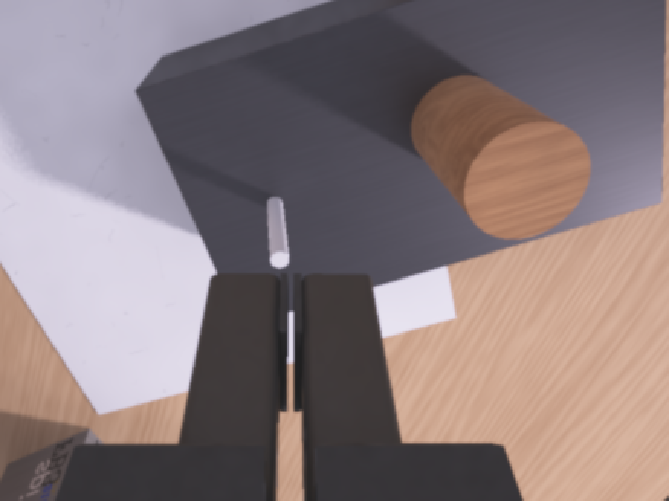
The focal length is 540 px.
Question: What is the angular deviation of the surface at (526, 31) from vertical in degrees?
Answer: 90°

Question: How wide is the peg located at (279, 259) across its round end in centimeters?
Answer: 0.7 cm

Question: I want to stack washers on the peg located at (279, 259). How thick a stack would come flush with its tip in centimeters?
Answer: 4.8 cm

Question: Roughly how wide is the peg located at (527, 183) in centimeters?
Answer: 4.1 cm

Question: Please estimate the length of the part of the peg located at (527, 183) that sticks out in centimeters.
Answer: 6.4 cm

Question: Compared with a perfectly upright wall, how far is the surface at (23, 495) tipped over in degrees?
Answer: 0°

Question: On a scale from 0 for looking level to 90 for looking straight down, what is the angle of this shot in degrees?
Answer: 58°

